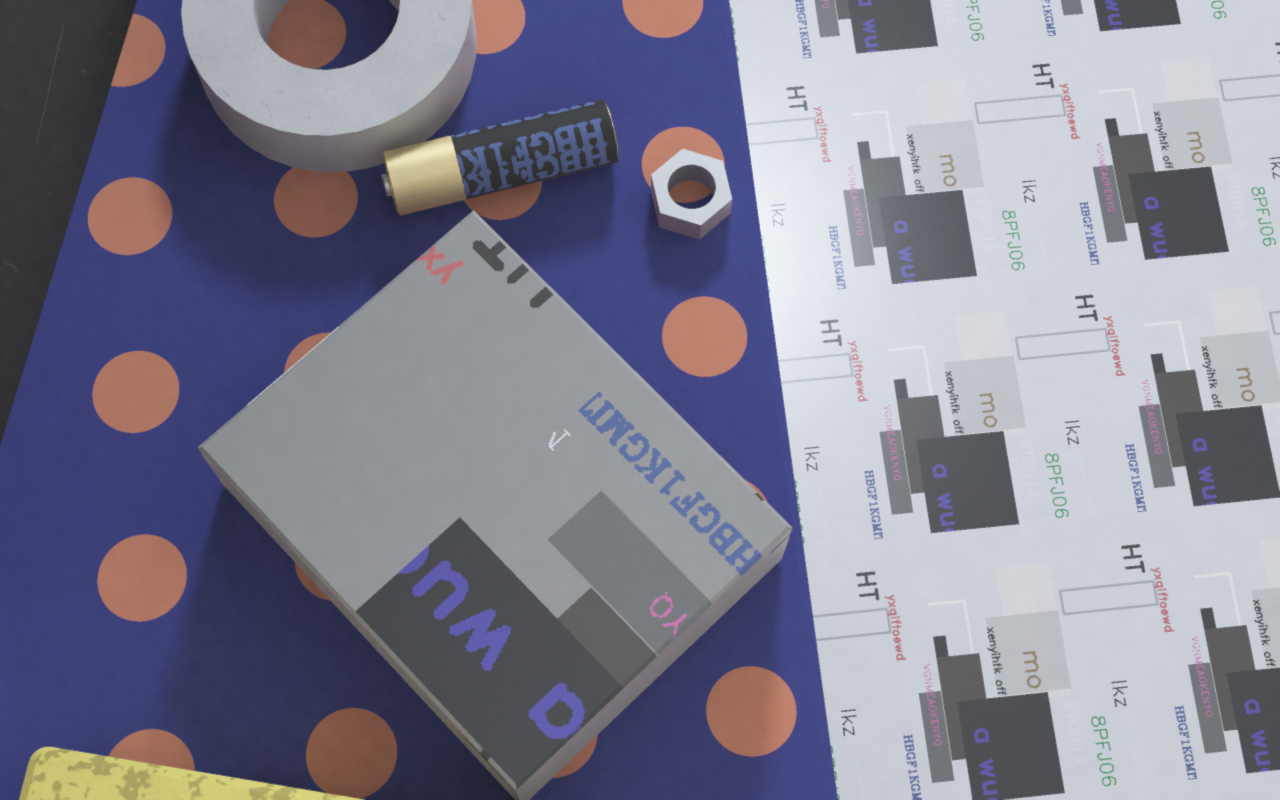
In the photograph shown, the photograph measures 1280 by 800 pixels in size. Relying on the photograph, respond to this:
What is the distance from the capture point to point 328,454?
1.311 feet

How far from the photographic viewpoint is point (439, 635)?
0.39 metres

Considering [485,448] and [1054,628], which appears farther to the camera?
[1054,628]

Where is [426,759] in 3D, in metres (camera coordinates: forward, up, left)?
(0.410, -0.073, 0.043)

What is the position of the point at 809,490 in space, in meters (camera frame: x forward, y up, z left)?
(1.207, -0.054, -0.101)

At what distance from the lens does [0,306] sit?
0.41 m

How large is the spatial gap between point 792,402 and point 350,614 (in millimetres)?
842

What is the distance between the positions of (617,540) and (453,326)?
5.5 cm

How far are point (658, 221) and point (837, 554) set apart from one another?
2.526 ft

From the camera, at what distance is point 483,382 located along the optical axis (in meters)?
0.41

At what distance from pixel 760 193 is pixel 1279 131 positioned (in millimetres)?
334

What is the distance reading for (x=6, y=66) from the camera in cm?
39.3

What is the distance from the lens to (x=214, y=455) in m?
0.40

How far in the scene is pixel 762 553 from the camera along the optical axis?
1.296 ft

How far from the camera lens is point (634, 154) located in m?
0.45

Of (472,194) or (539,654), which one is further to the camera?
(472,194)

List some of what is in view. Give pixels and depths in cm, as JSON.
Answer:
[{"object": "box", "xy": [498, 504], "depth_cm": 39.7}, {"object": "battery", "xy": [500, 157], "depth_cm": 43.6}]

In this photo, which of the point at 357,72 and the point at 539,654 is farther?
the point at 357,72
